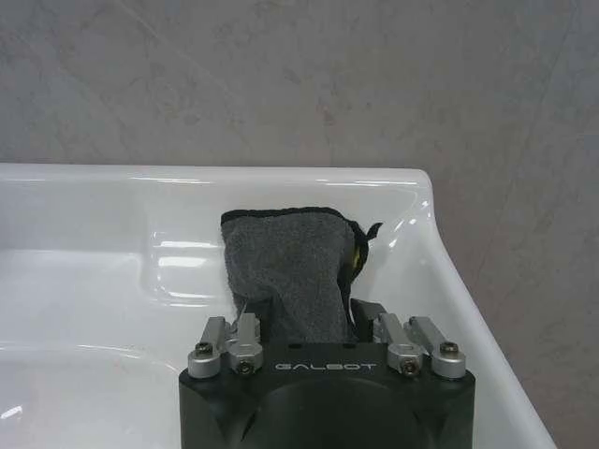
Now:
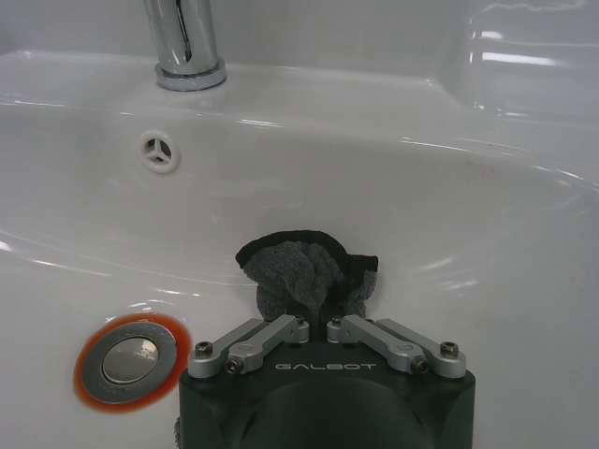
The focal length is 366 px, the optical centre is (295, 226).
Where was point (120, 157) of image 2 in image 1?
out of view
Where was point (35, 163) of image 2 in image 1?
out of view
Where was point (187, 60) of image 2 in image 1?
out of view
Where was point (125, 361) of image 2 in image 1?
out of view
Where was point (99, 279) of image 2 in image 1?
out of view
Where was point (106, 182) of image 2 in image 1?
out of view
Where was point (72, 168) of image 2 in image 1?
out of view
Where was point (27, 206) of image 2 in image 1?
out of view
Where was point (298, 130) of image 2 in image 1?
out of view
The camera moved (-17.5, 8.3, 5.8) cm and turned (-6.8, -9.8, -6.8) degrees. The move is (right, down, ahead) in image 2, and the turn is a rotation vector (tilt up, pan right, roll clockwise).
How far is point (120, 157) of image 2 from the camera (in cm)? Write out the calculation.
In image 1: out of view, so can't triangulate
Depth ≈ 22.4 cm
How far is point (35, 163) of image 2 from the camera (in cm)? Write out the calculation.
In image 1: out of view, so can't triangulate
Depth ≈ 22.9 cm
